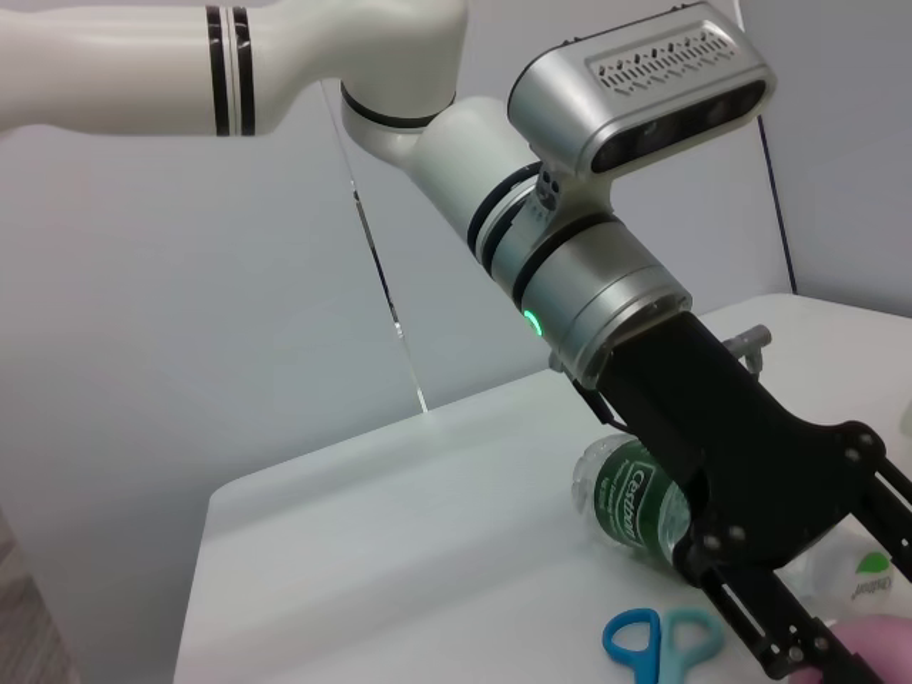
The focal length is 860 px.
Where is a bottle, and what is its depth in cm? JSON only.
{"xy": [629, 502], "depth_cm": 44.3}
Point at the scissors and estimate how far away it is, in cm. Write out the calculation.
Location: (660, 663)
Endpoints: (604, 646), (721, 646)
Apparent span = 721 - 604 = 117 px
Real span ≈ 5.1 cm
Depth = focal length × real span / apparent span = 860 × 5.1 / 117 = 37.5 cm
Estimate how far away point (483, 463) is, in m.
0.666
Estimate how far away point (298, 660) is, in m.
0.473
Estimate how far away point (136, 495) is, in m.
0.810
